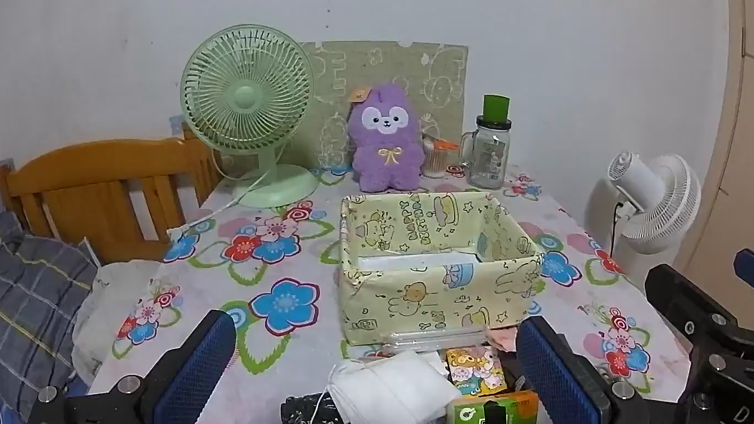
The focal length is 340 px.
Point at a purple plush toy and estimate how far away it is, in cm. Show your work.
Location: (384, 123)
Endpoints: (355, 142), (419, 134)
Apparent span = √((419 − 355)² + (142 − 134)²) = 64 px
Actual span ≈ 12.7 cm
Depth = focal length × actual span ÷ apparent span = 340 × 12.7 ÷ 64 = 67.5 cm
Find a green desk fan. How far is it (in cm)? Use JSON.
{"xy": [246, 84], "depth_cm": 44.5}
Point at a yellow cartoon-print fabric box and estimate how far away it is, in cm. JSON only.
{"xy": [490, 292], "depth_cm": 30.5}
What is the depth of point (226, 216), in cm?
56.4
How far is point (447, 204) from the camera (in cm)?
42.2
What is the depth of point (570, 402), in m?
0.07
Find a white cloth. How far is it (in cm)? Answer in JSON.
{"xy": [390, 396], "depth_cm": 22.9}
